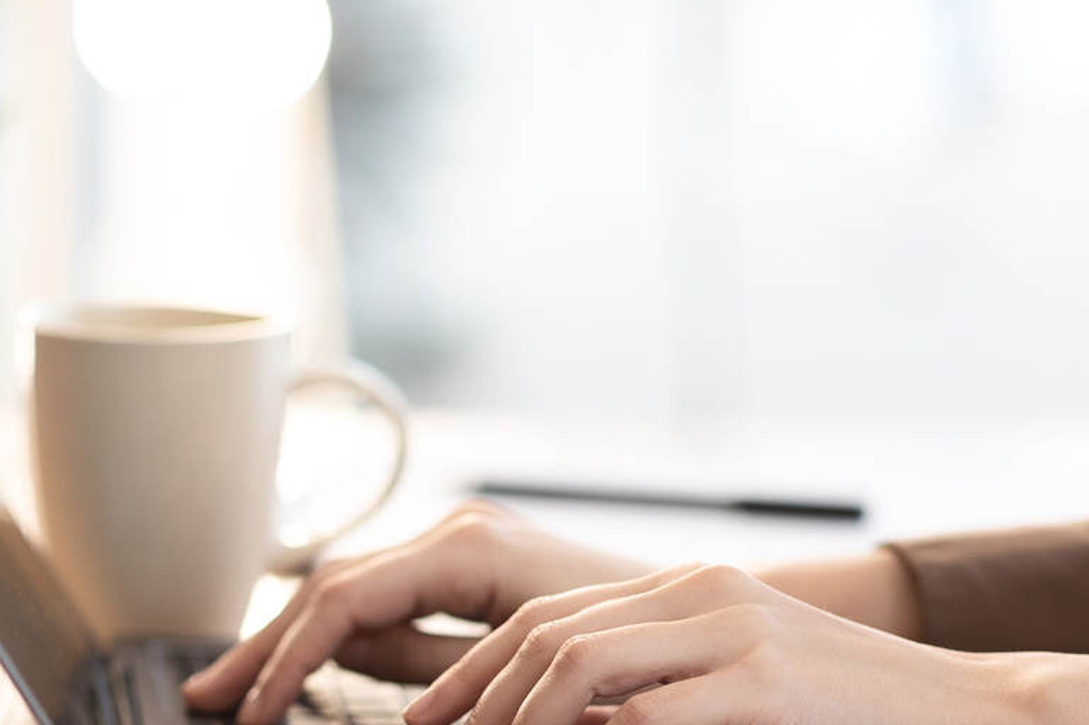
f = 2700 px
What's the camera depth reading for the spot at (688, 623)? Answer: 65.9 cm
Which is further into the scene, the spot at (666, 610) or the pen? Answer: the pen
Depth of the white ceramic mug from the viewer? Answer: 82.9 cm
